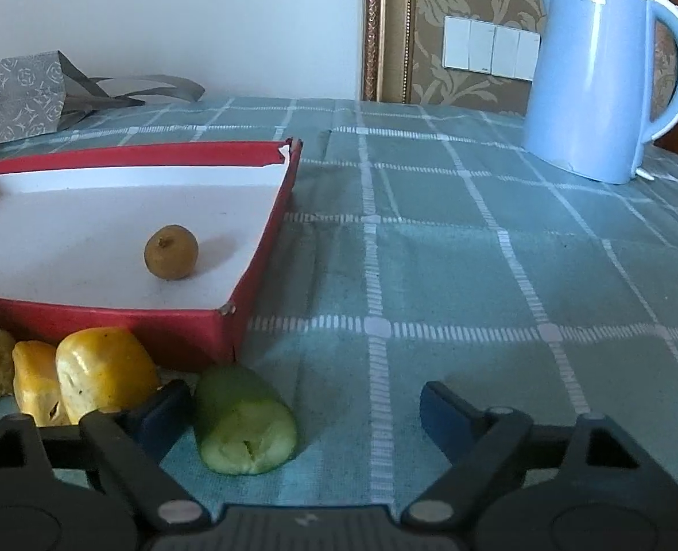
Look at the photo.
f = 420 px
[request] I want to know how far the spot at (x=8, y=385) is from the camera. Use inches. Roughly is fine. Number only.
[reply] 6
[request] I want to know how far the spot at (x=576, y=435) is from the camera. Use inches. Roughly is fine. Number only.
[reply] 3
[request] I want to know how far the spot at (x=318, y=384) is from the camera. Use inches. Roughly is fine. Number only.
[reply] 7
